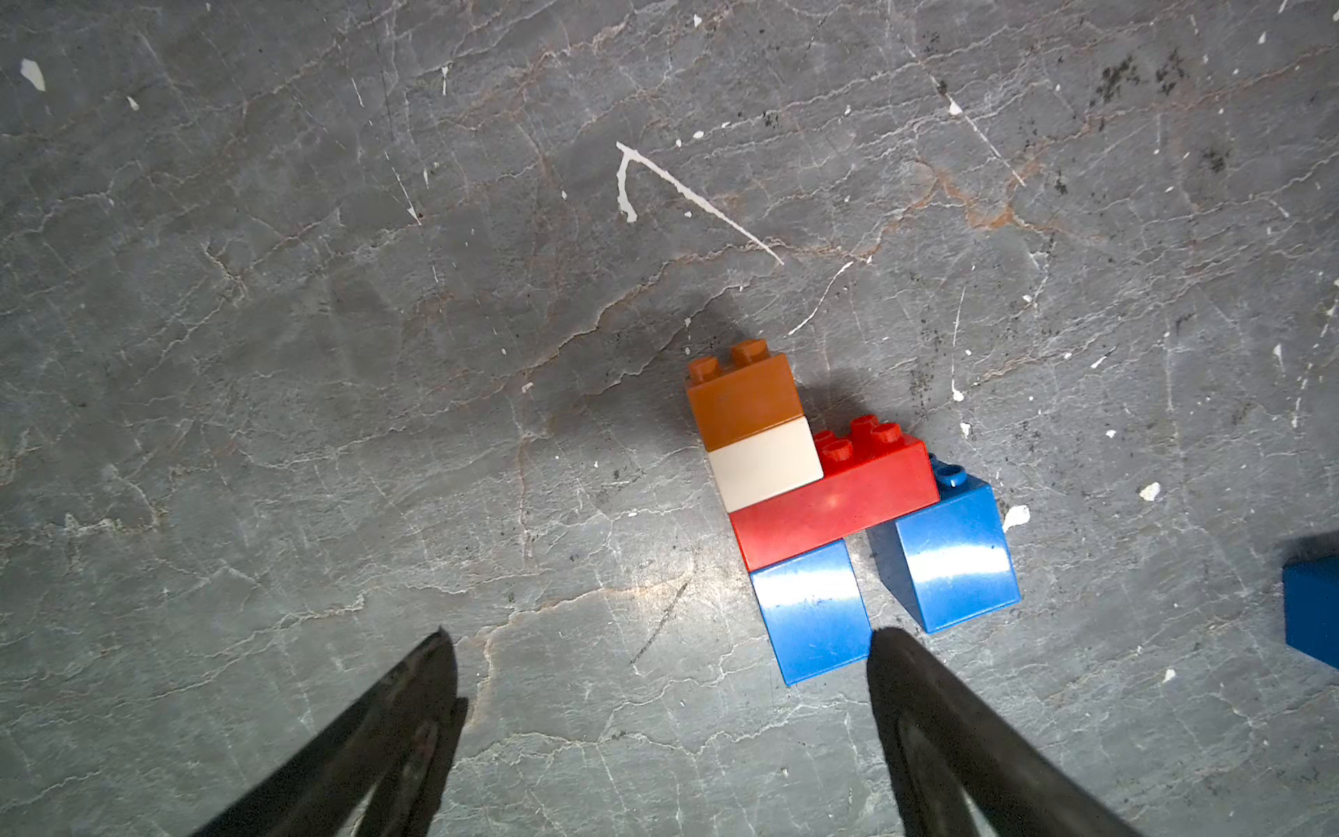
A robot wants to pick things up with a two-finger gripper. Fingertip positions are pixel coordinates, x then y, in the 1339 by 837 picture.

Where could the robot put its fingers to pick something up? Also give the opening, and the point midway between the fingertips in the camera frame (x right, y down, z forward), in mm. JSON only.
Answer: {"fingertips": [[705, 518], [948, 425]], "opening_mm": 90, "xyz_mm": [55, 23, 166]}

